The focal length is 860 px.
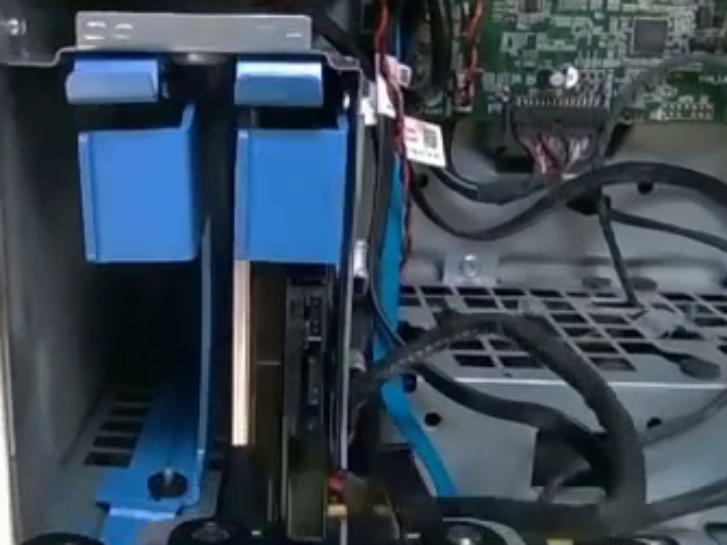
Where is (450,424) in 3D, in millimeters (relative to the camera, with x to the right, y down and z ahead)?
(23, 41, 244)

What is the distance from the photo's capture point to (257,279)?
17.2 cm

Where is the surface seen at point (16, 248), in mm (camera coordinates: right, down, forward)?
(-69, -5, 164)

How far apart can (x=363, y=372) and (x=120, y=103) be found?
0.277 ft

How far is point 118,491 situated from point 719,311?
0.680 feet

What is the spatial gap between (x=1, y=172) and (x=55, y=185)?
0.112 ft

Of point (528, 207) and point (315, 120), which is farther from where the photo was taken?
point (528, 207)

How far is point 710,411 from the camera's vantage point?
9.77 inches

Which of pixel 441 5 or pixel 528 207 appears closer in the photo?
pixel 441 5

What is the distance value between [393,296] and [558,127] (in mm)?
100

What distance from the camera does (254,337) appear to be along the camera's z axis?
0.18 metres

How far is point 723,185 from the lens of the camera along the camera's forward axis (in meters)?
0.32

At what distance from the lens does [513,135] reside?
30.1 centimetres

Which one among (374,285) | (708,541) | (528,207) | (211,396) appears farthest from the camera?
(528,207)

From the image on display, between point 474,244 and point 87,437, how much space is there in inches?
6.19

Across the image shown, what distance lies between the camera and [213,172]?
17.6 centimetres

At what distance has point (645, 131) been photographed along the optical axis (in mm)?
318

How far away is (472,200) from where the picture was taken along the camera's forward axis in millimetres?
310

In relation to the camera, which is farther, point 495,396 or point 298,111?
point 495,396

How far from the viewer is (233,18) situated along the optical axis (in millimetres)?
156

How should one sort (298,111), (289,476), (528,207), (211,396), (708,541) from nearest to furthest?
(298,111)
(289,476)
(211,396)
(708,541)
(528,207)

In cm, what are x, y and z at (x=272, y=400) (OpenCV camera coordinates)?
(-1.9, 2.6, 18.0)
